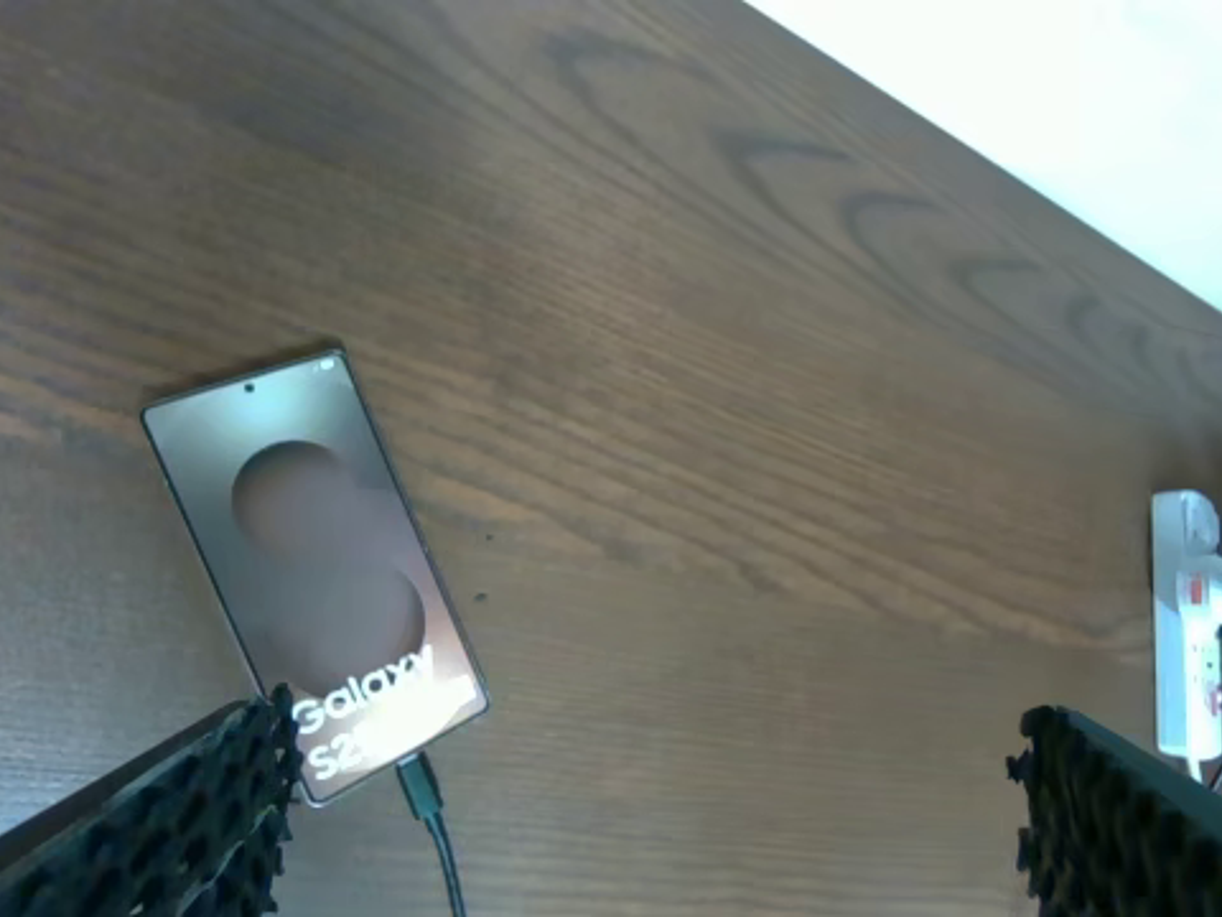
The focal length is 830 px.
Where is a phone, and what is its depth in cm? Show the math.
Pixel: (278, 469)
Edges: (240, 378), (401, 758)
Apparent size = sqrt((401 - 240)^2 + (758 - 378)^2) = 413 px
Real size ≈ 16.1 cm
Depth = focal length * real size / apparent size = 830 * 16.1 / 413 = 32.4 cm
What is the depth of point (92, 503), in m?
0.293
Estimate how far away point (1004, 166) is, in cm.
63.2
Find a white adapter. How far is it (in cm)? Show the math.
Pixel: (1200, 576)
Edges: (1200, 495), (1206, 759)
Apparent size = sqrt((1206 - 1200)^2 + (759 - 495)^2) = 264 px
Real size ≈ 20.4 cm
Depth = focal length * real size / apparent size = 830 * 20.4 / 264 = 64.1 cm
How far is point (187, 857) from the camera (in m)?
0.074
